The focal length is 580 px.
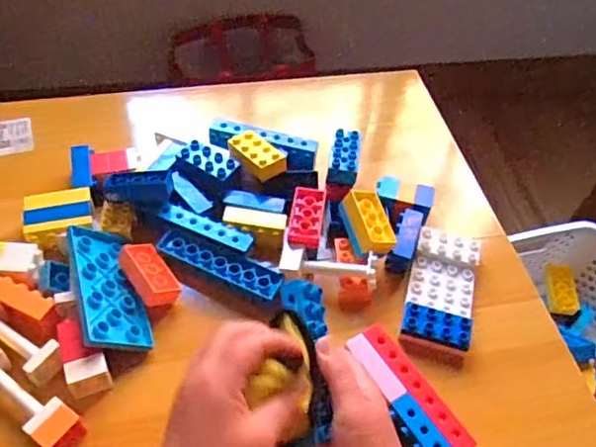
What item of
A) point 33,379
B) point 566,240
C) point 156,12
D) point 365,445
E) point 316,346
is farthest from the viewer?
point 156,12

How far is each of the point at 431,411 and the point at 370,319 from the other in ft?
0.419

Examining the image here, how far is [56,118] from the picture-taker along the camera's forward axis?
2.377ft

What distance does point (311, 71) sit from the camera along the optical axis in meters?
1.289

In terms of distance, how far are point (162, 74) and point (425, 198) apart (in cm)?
80.9

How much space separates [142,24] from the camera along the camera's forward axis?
3.932 feet

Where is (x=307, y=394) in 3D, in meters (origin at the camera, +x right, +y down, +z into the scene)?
(0.007, 0.122, 0.412)

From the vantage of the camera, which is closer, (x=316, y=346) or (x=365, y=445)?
(x=365, y=445)

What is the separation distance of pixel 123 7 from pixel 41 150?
0.626m

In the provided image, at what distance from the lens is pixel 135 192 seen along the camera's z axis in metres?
0.581

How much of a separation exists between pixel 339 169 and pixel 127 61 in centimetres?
78.5

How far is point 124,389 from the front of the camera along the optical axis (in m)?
0.498

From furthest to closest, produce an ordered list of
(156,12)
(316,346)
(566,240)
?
(156,12), (566,240), (316,346)

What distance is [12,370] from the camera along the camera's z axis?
1.616 feet

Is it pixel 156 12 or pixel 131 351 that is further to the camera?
pixel 156 12

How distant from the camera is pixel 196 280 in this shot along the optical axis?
0.556 m

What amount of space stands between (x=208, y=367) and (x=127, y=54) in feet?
3.214

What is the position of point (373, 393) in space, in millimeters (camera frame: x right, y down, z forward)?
(58, 132, 447)

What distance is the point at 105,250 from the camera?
56.2cm

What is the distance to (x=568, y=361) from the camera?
535mm

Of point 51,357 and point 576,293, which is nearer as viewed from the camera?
point 51,357

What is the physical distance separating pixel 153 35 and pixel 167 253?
31.22 inches

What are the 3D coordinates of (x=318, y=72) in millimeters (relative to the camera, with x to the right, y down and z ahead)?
(47, -341, 1303)
